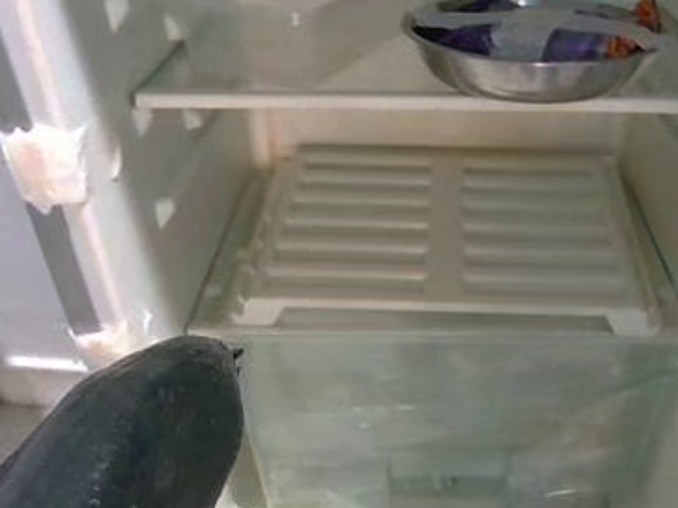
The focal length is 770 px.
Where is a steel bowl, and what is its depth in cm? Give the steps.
Position in the image: (535, 49)
Endpoints: (415, 44), (659, 50)
Apparent span = sqrt((659 - 415)^2 + (50 - 44)^2) = 244 px
Actual span ≈ 14.0 cm
Distance from the camera = focal length * actual span / apparent span = 770 * 14.0 / 244 = 44.2 cm
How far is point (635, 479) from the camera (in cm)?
68.2
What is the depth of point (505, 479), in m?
0.684
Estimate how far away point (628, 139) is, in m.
0.718
